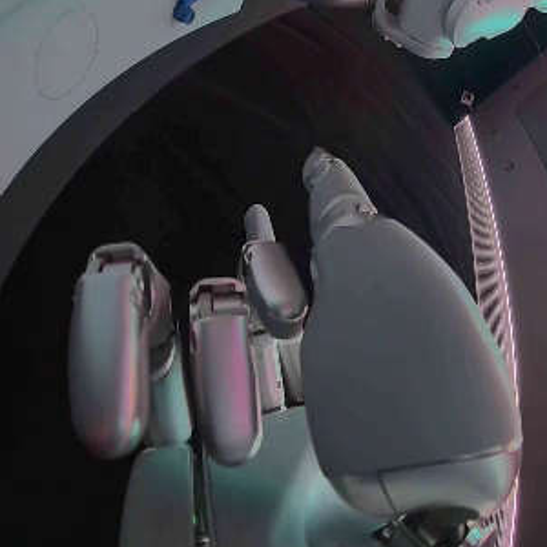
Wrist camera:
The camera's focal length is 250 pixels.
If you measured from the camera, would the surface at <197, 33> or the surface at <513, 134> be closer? the surface at <197, 33>
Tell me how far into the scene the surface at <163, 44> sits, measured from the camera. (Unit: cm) 24.8cm
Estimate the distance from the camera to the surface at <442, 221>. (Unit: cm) 117.6cm
